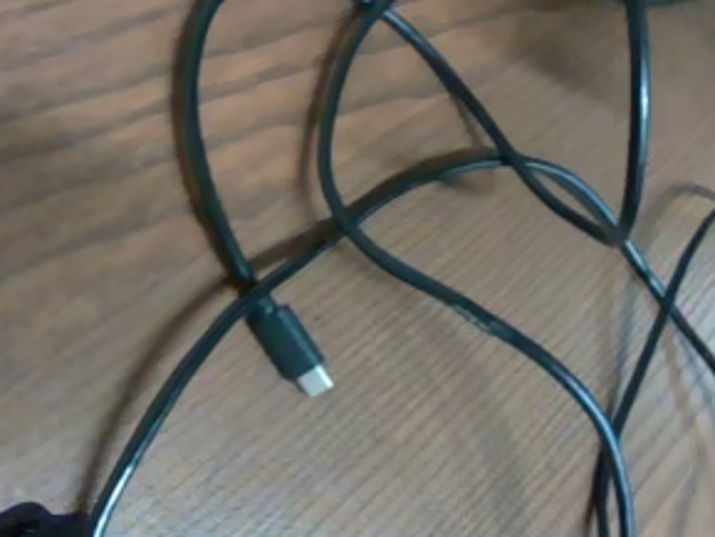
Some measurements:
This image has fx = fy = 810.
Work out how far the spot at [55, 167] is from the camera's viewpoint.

Around 0.216 meters.

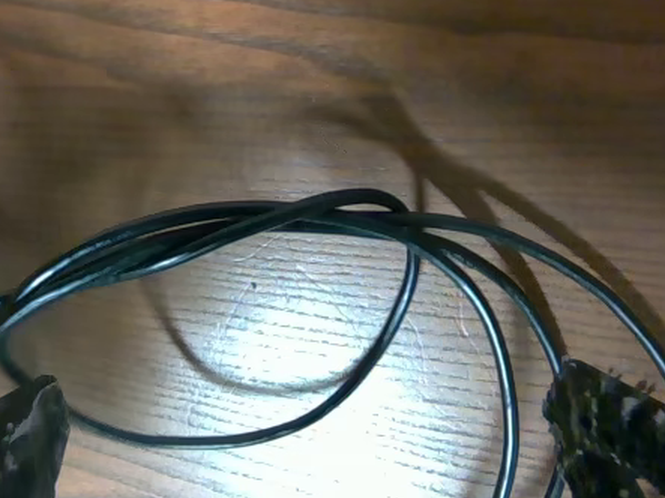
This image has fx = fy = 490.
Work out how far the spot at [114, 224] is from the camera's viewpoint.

Around 0.196 meters.

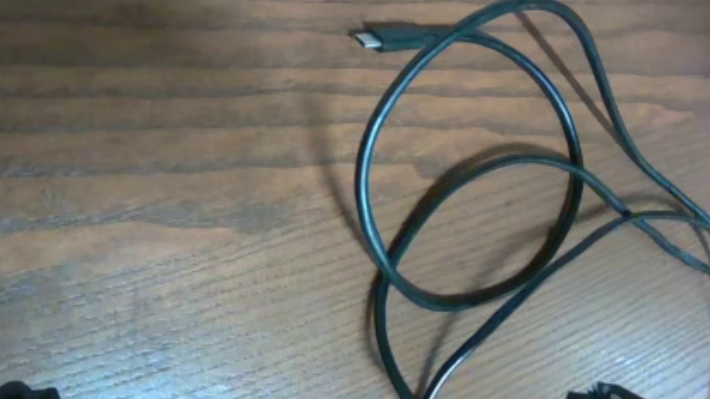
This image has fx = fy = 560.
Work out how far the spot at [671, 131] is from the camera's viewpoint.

Around 0.327 meters.

